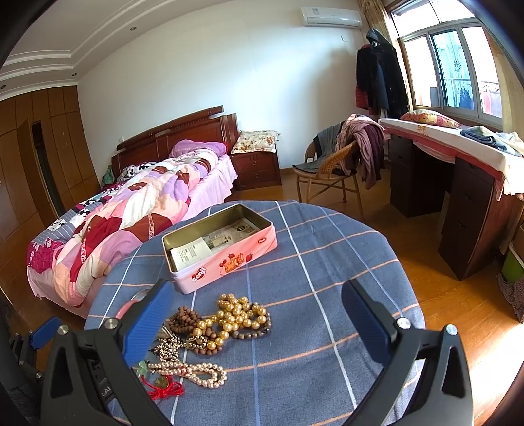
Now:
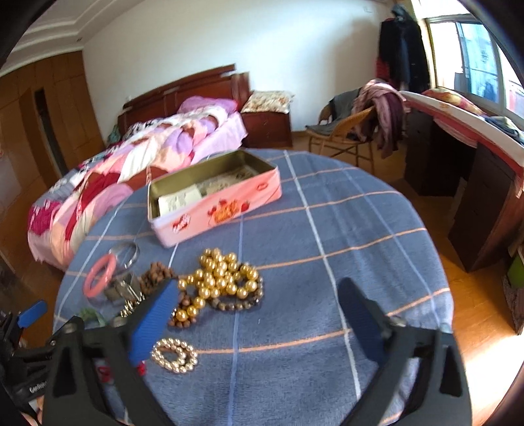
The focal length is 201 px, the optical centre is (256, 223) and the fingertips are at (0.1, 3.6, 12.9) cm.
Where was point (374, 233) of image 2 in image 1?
[353, 270]
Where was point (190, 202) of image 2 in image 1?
[200, 253]
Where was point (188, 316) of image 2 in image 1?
[216, 345]
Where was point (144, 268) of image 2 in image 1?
[172, 311]
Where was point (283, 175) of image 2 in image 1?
[277, 227]
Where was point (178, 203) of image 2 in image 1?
[189, 254]
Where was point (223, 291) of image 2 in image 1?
[240, 325]
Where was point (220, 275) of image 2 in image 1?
[238, 313]
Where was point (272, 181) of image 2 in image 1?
[269, 235]
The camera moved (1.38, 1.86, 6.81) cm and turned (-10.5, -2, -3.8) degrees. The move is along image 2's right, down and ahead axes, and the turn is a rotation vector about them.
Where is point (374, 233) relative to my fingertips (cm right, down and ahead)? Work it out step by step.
Same point in image 1: (353, 270)
Lens distortion: too large to triangulate
Estimated depth ≈ 20.8 cm
Right of the camera ≈ 14.0 cm
Down from the camera ≈ 1.2 cm
From the fingertips = (right, down, depth) - fingertips = (14.0, 1.2, 20.8) - (0.1, 3.6, 12.9) = (13.9, -2.4, 7.9) cm
Would closing now pinch that exact spot? no
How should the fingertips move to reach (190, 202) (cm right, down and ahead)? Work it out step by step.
Same point in image 1: (200, 253)
Lens distortion: too large to triangulate
Estimated depth ≈ 34.2 cm
Right of the camera ≈ -11.7 cm
Down from the camera ≈ -3.8 cm
From the fingertips = (right, down, depth) - fingertips = (-11.7, -3.8, 34.2) - (0.1, 3.6, 12.9) = (-11.8, -7.4, 21.3) cm
Would closing now pinch that exact spot? no
